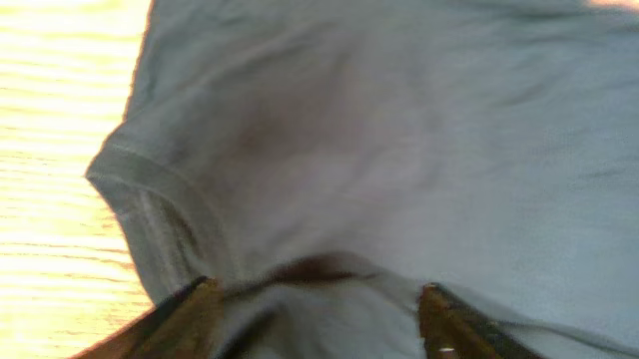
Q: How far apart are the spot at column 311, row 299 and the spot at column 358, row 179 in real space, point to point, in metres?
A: about 0.069 metres
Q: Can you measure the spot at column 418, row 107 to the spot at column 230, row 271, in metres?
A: about 0.129 metres
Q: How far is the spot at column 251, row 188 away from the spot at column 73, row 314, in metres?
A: about 0.112 metres
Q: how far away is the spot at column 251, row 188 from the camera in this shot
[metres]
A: about 0.165 metres
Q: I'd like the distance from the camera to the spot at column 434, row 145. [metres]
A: about 0.169 metres
